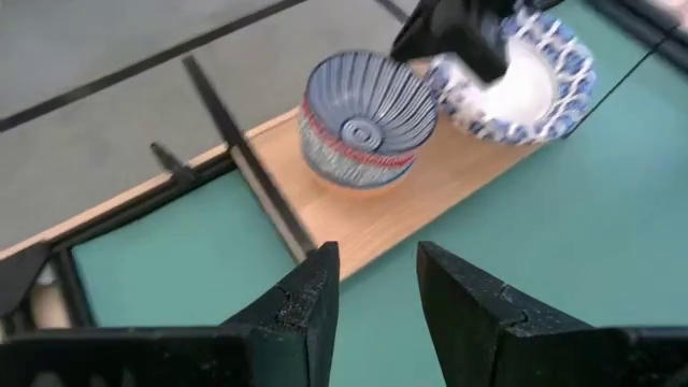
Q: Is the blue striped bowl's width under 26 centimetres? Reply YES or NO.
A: YES
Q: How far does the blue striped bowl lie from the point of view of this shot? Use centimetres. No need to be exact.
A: 33
